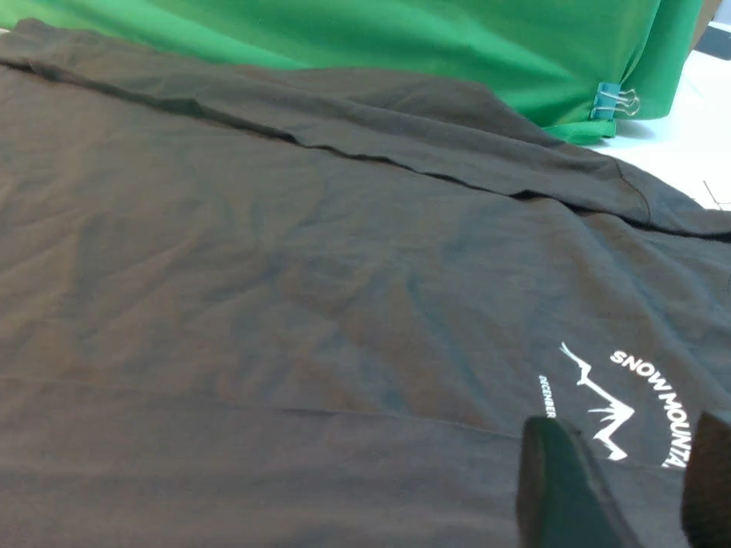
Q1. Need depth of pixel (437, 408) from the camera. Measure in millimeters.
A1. 319 mm.

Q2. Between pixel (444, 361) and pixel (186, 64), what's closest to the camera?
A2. Pixel (444, 361).

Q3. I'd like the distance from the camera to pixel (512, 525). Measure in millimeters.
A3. 272 mm.

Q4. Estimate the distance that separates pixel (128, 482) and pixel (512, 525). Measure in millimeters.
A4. 150 mm.

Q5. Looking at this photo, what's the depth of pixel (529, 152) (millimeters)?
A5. 573 mm.

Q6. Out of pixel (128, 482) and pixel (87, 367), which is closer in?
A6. Pixel (128, 482).

